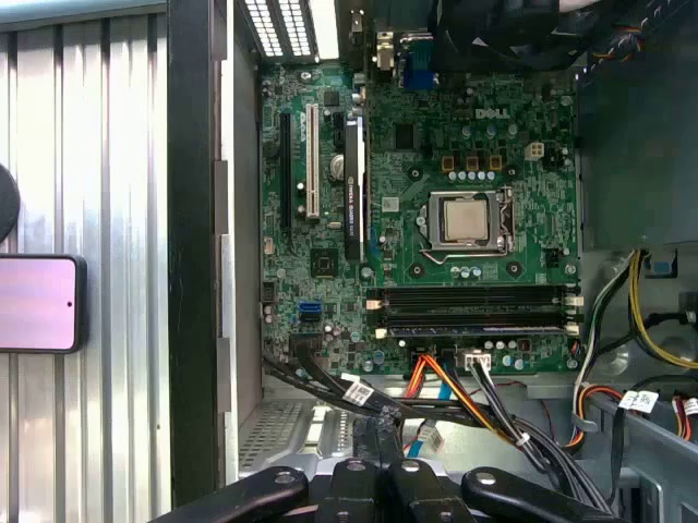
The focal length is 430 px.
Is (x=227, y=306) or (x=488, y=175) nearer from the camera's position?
(x=227, y=306)

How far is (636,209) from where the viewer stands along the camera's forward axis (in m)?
0.282

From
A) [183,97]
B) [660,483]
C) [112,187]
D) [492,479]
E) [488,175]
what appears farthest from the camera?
[112,187]

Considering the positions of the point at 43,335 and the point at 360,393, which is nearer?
the point at 360,393

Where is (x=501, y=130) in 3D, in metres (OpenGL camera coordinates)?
(0.120, 0.108, -0.340)

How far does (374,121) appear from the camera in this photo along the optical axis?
34.2 centimetres

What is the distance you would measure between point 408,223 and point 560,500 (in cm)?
25.6

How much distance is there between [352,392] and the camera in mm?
275

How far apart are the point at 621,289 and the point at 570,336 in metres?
0.052

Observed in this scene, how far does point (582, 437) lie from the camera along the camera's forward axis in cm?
31.6

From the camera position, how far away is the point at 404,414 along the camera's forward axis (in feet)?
0.929

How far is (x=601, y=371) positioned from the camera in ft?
1.102

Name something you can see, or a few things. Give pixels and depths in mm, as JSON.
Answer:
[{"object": "motherboard", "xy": [436, 218], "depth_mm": 336}]

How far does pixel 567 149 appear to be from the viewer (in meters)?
0.340

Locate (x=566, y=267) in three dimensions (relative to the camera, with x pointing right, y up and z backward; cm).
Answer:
(17.1, -0.1, -33.8)

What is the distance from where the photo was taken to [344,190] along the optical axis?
1.085ft

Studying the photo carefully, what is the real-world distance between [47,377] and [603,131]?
484 millimetres

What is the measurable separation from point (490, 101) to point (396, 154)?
8.5 centimetres
